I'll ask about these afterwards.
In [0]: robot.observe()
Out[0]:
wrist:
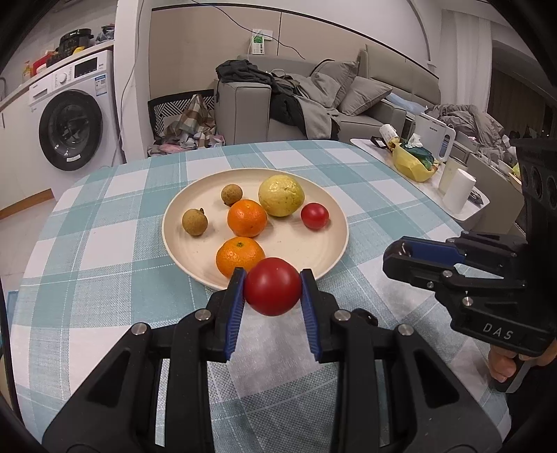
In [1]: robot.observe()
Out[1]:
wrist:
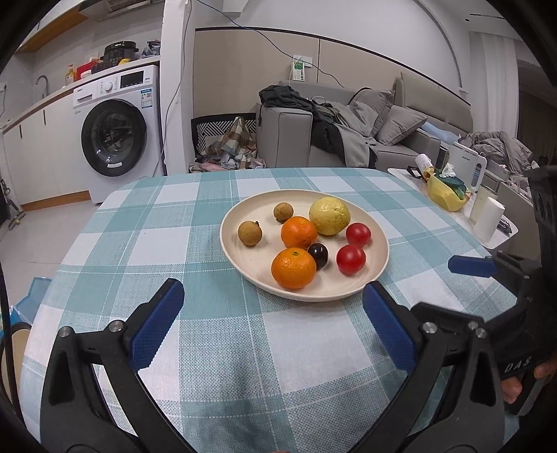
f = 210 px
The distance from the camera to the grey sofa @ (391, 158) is 1.48 m.
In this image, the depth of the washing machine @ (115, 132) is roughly 1.04 m.
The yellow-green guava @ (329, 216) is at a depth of 0.29 m.
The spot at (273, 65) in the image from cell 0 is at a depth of 1.73 m.
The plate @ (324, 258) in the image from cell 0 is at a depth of 0.24 m.
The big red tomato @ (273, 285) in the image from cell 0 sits 0.11 m from the camera.
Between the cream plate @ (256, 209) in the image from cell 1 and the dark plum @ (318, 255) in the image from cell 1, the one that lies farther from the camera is the cream plate.
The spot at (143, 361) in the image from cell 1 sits 0.06 m from the camera.
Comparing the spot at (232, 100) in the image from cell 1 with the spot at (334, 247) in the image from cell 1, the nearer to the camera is the spot at (334, 247) in the image from cell 1.
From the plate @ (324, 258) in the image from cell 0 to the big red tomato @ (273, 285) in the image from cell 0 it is 0.15 m.
